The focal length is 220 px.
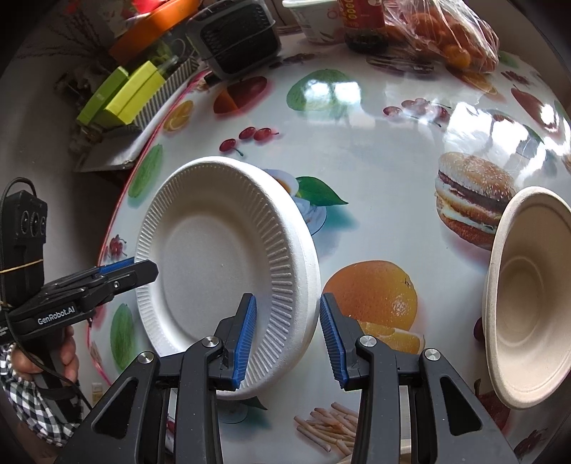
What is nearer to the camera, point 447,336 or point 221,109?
point 447,336

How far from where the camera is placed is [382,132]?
0.528ft

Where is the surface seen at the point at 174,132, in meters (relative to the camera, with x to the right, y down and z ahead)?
(-0.168, -0.168, 0.275)

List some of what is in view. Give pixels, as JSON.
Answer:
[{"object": "beige bowl", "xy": [527, 296]}]

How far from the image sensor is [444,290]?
114mm

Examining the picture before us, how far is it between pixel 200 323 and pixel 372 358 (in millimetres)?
123

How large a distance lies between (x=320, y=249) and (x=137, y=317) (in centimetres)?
21.5

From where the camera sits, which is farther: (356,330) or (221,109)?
(221,109)

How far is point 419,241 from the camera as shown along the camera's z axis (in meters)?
0.129

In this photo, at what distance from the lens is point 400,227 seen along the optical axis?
0.448ft

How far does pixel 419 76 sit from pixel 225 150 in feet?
0.820

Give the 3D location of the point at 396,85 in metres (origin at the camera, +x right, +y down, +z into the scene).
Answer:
(0.122, -0.172, 0.171)

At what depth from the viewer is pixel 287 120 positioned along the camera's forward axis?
0.658 feet

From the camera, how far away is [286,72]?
23.4cm

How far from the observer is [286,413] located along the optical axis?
0.124 meters

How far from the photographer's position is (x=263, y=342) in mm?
112

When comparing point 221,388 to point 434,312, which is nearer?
point 221,388

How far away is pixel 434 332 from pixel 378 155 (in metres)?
0.139
